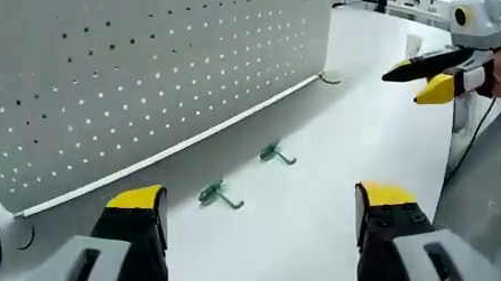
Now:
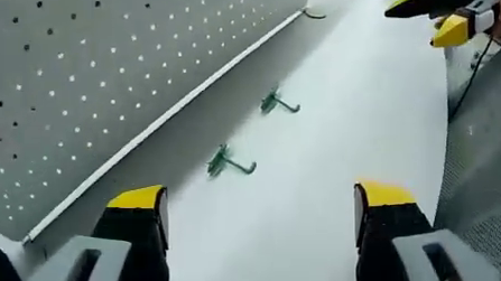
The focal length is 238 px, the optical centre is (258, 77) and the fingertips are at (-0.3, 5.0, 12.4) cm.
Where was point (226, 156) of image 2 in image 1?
[218, 190]
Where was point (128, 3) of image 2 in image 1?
[157, 46]
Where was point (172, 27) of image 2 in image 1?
[191, 73]
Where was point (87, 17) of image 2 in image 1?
[122, 50]
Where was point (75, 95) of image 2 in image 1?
[100, 109]
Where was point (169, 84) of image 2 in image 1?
[182, 122]
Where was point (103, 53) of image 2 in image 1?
[130, 82]
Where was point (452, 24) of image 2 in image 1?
[437, 81]
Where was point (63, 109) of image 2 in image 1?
[87, 117]
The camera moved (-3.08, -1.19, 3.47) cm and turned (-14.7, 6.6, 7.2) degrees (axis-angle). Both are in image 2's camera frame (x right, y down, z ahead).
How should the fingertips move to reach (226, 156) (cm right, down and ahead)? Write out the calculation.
In image 1: (218, 190)
Lens distortion: too large to triangulate
Depth by eye ≈ 25.6 cm
Right of the camera ≈ -3.7 cm
Down from the camera ≈ 8.9 cm
From the fingertips = (right, down, depth) - fingertips = (-3.7, 8.9, 25.6) - (-0.3, 5.0, 12.4) = (-3.4, 3.9, 13.2) cm
Would the fingertips close on that exact spot? no
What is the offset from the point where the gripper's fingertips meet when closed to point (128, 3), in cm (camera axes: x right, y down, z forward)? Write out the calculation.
In image 1: (157, 46)
Lens distortion: too large to triangulate
Depth by eye ≈ 19.8 cm
Right of the camera ≈ -12.7 cm
Down from the camera ≈ -7.1 cm
From the fingertips = (right, down, depth) - fingertips = (-12.7, -7.1, 19.8) - (-0.3, 5.0, 12.4) = (-12.4, -12.1, 7.4) cm
Would the fingertips close on that exact spot? no
